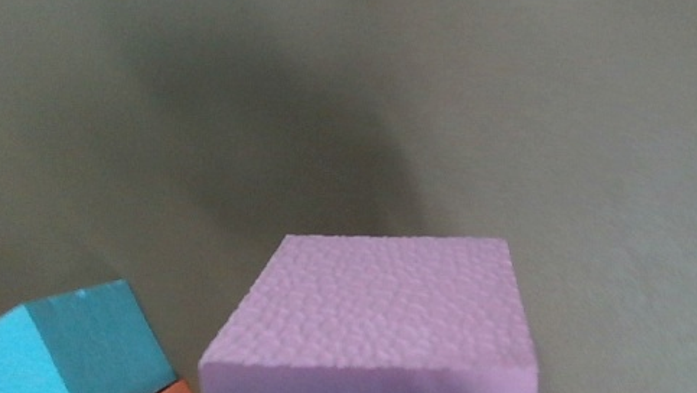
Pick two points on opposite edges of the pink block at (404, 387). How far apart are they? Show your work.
True size ≈ 5.8 cm
Endpoints: (202, 387), (536, 387)
Size in pixels = 536 - 202 = 334 px
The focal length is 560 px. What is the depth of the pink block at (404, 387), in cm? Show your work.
Distance from the camera = focal length · true size / size in pixels = 560 · 5.8 / 334 = 9.7 cm
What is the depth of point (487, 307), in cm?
11.4
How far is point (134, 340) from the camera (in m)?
0.269
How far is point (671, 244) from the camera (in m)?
0.253
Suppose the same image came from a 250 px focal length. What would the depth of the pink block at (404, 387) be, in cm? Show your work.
Distance from the camera = focal length · true size / size in pixels = 250 · 5.8 / 334 = 4.3 cm
